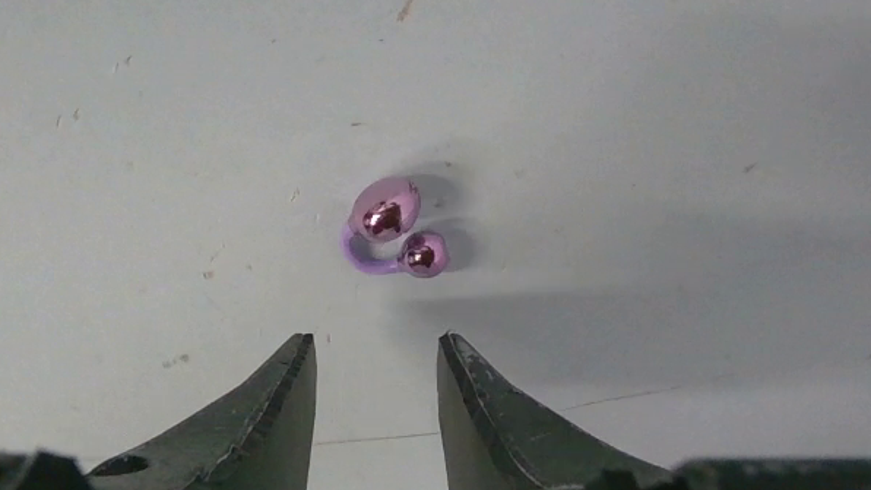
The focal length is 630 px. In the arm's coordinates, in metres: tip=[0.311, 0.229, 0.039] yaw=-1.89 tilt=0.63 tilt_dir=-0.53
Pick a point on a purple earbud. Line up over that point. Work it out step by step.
Purple earbud: at (383, 217)
Spot straight below the gripper: (361, 310)
Error right in the picture ≈ 0.003 m
Error up in the picture ≈ 0.028 m
Picture right, in the arm's axes = (cos(yaw), sin(yaw)) = (cos(-1.89), sin(-1.89)) = (-0.314, -0.949)
Picture up, in the arm's axes = (-sin(yaw), cos(yaw)) = (0.949, -0.314)
Move = error right × picture right + error up × picture up = 0.003 × (-0.314, -0.949) + 0.028 × (0.949, -0.314) = (0.026, -0.012) m
Goal = tip + move = (0.311, 0.229) + (0.026, -0.012) = (0.337, 0.217) m
Distance to move = √(0.026² + (-0.012)²) = 0.029 m
Lined up to begin with (within 0.02 m)? 0.029 ≥ 0.02, so no
